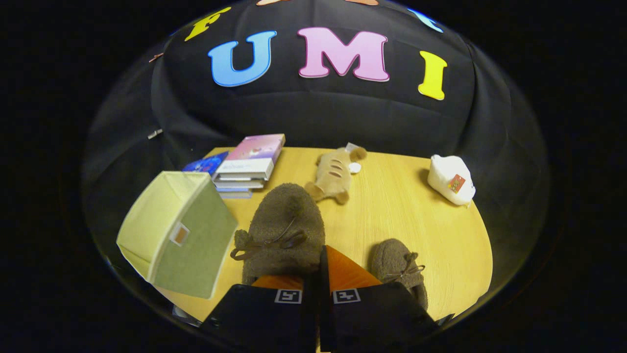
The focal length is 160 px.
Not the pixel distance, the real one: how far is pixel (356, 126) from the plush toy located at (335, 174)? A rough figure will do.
My estimate is 13 inches.
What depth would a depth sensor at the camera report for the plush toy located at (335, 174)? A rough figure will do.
Close to 16 inches.
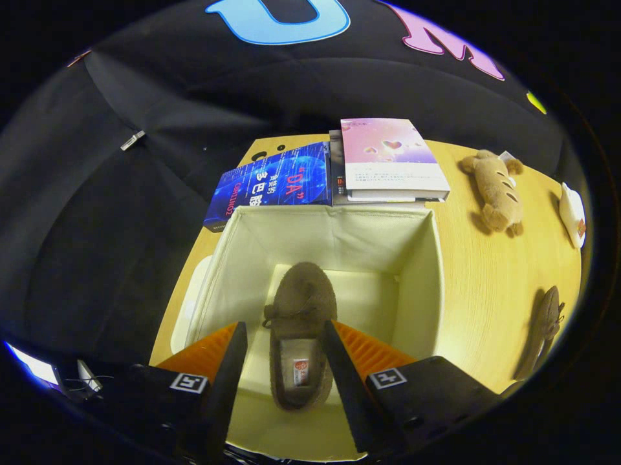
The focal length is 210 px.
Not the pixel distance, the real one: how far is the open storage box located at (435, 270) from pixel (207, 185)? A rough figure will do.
My estimate is 34 inches.
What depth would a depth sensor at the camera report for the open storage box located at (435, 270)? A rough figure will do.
Close to 6 inches.
